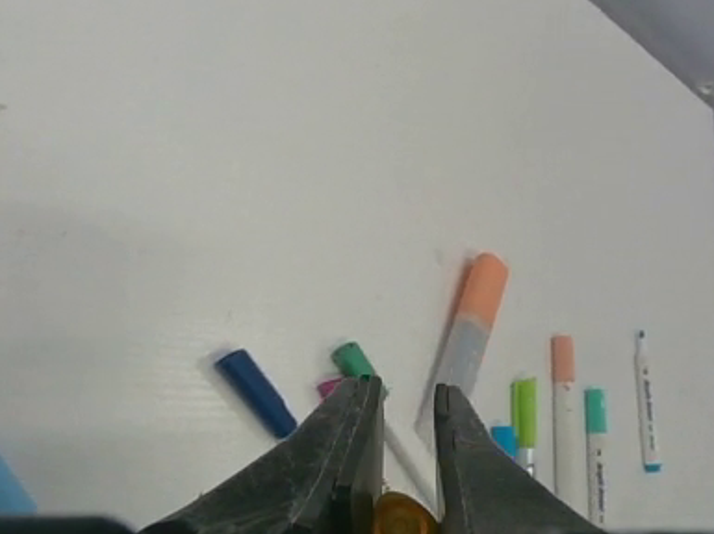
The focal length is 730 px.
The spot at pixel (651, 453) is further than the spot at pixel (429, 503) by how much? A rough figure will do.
around 0.19 meters
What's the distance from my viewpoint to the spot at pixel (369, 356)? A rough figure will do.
around 0.34 meters
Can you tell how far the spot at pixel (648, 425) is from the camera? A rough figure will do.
around 0.54 meters
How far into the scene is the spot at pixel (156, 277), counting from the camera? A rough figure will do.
around 0.27 meters
